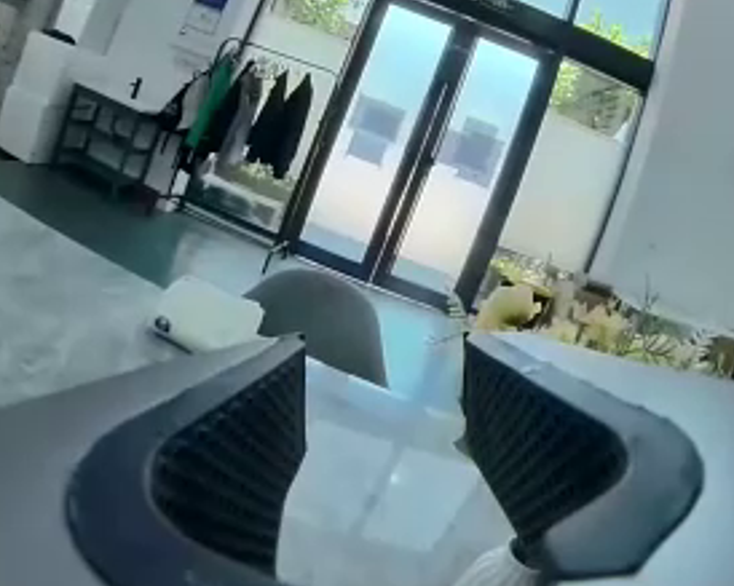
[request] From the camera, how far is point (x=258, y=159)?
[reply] 283cm
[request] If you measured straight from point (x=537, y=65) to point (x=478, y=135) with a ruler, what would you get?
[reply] 86cm
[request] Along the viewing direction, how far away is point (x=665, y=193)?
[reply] 309cm
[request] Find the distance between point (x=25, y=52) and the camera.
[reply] 240cm
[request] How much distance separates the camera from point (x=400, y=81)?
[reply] 313cm
